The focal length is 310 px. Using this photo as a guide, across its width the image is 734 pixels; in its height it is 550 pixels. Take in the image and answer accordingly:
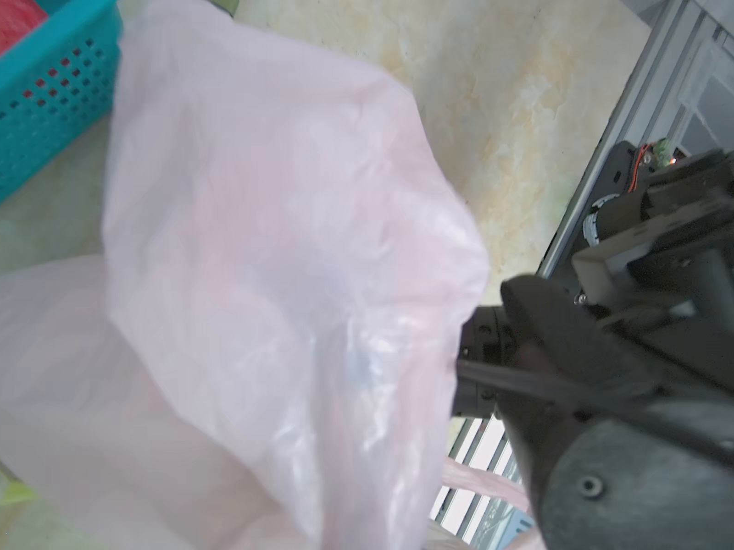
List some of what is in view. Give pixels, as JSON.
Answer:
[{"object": "translucent pink plastic bag", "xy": [269, 261]}]

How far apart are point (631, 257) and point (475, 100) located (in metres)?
0.294

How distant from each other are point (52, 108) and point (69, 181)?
0.210ft

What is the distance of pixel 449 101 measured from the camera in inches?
13.85

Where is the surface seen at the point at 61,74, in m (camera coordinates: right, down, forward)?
(-0.206, -0.126, 0.211)

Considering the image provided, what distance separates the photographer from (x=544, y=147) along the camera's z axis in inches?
14.67

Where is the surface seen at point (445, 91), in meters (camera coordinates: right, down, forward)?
(0.087, -0.189, 0.351)

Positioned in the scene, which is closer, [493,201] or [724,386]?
[724,386]

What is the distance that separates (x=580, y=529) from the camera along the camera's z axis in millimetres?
70

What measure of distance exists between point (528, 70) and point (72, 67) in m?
0.431

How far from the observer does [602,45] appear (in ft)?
1.304

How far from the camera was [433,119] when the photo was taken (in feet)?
1.138

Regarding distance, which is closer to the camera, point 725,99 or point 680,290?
point 680,290

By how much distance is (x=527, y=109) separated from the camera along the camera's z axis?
1.218ft

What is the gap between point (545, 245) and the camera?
364 mm

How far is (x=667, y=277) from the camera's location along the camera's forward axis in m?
0.121

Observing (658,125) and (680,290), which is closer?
(680,290)

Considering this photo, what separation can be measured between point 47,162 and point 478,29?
446mm
